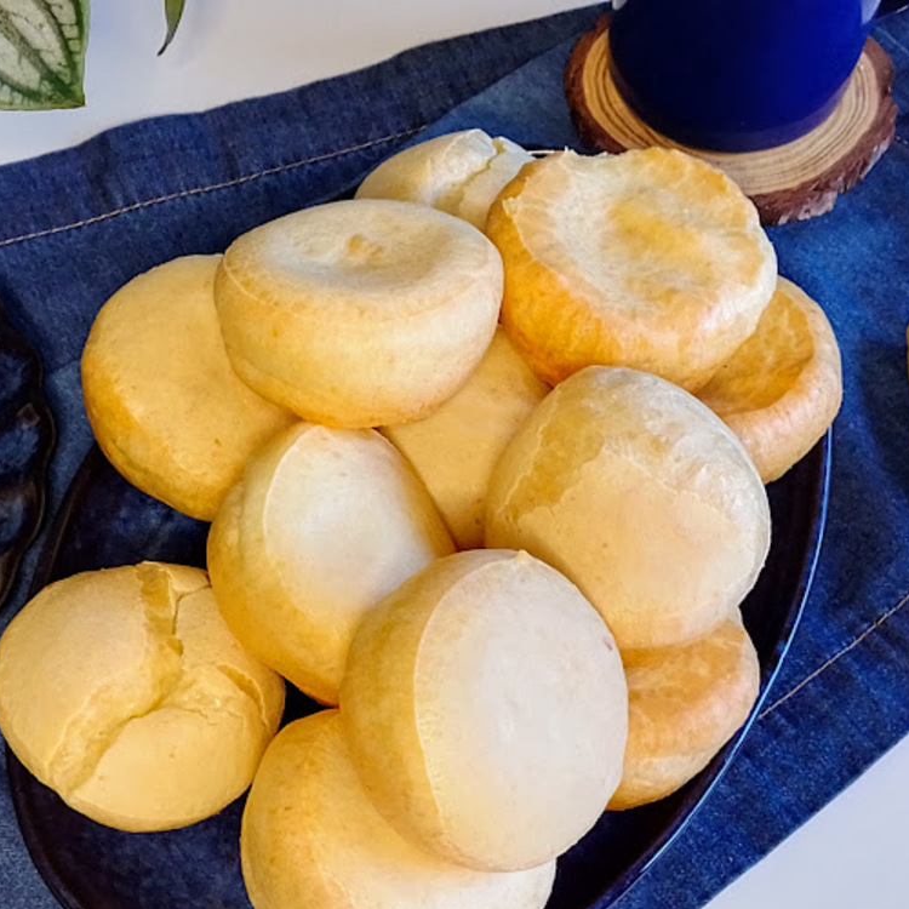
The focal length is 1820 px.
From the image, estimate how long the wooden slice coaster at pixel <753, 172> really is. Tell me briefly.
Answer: Approximately 10.0 centimeters.
